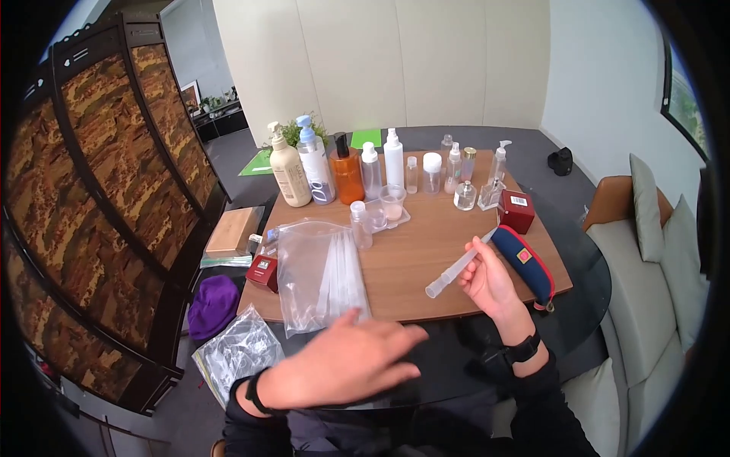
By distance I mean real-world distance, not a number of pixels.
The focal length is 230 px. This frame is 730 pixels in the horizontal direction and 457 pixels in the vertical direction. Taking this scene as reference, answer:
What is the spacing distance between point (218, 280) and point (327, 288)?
0.307m

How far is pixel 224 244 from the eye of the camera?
1.729ft

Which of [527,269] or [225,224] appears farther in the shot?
[225,224]

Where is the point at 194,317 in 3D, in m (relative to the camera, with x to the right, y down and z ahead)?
(-0.376, 0.221, 0.396)

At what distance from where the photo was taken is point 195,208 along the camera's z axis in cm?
126.0

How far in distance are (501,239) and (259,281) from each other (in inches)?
19.75

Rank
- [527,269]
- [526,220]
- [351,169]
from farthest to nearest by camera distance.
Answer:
[351,169], [526,220], [527,269]

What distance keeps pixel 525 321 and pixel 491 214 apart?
0.323m

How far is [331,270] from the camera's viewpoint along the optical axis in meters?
0.453

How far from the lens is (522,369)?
0.240 metres

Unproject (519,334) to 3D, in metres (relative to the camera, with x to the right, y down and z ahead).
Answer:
(0.236, 0.169, 0.256)

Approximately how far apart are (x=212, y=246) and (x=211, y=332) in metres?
0.228

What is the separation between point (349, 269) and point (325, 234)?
12.5cm

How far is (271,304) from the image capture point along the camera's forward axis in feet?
1.460

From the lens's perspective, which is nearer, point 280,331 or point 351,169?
point 280,331

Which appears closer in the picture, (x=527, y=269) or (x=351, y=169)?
(x=527, y=269)

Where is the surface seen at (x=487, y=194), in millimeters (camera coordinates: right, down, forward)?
(311, -62, 511)

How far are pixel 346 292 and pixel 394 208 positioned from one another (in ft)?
0.769

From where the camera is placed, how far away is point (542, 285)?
1.106 ft

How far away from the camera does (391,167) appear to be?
0.562 meters

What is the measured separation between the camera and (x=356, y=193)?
0.604 m

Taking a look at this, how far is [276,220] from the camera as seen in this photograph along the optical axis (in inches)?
24.12

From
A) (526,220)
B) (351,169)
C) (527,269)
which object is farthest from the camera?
(351,169)
